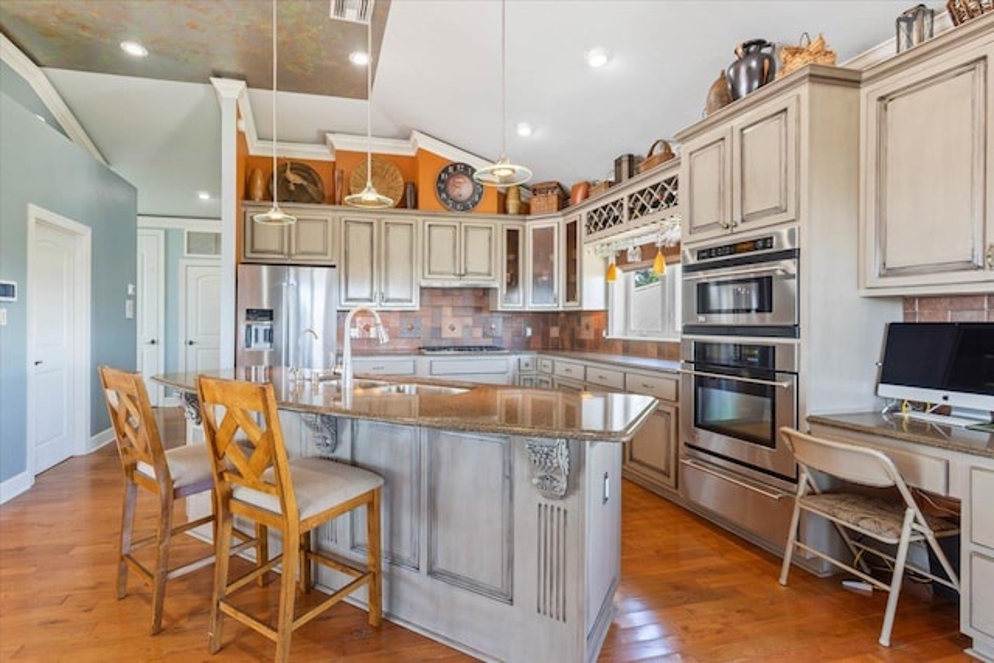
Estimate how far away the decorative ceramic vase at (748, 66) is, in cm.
265.0
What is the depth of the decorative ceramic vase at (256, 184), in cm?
493.4
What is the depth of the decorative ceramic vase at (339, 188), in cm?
525.0
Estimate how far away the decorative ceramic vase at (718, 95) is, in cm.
289.3
